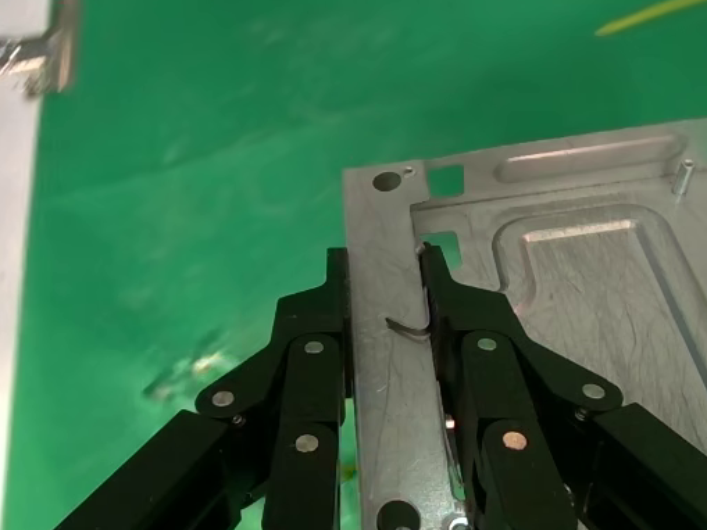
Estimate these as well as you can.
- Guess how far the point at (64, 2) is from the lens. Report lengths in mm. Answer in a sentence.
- The point at (64, 2) is at a depth of 344 millimeters.
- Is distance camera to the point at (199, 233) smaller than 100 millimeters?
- no
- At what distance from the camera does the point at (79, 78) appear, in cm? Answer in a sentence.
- The point at (79, 78) sits 32.4 centimeters from the camera.
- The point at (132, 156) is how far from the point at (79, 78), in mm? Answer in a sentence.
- Between the point at (79, 78) and the point at (132, 156), the distance is 66 millimeters.
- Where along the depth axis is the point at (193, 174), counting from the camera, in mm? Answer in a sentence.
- The point at (193, 174) sits 288 millimeters from the camera.
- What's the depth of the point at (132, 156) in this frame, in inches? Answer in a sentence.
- Relative to the camera, the point at (132, 156) sits at a depth of 11.8 inches.
